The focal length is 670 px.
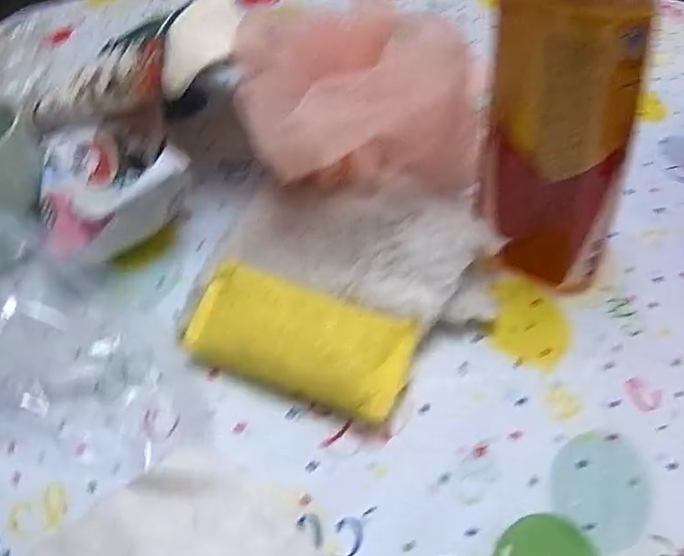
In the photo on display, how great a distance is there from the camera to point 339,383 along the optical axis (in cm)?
24.5

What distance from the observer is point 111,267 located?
1.052ft

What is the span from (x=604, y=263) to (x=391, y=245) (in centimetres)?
11.2

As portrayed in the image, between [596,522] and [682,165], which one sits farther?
[682,165]

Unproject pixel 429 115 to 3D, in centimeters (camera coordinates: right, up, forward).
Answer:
(3.8, 6.9, 27.6)

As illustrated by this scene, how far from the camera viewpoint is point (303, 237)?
307mm

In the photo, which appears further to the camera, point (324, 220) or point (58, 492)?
point (324, 220)

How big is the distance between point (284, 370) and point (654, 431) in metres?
0.153

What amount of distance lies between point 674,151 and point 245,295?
0.971ft

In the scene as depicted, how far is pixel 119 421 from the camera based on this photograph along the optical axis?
25.5 centimetres

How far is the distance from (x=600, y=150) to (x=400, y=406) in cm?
13.0

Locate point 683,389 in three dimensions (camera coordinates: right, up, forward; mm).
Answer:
(150, -40, 262)

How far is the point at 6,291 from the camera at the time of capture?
30.2cm

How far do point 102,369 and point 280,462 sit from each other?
93 mm

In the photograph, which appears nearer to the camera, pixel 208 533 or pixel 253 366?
pixel 208 533

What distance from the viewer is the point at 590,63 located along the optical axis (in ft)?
0.740

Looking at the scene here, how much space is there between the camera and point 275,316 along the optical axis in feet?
0.859

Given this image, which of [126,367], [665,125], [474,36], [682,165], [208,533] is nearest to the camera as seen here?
[208,533]

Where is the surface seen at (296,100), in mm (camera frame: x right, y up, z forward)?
(-16, 71, 262)

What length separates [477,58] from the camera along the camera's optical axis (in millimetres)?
468

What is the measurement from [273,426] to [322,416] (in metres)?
0.019

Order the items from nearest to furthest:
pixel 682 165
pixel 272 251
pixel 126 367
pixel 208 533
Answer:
pixel 208 533
pixel 126 367
pixel 272 251
pixel 682 165

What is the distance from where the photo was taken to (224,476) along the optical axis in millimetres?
235
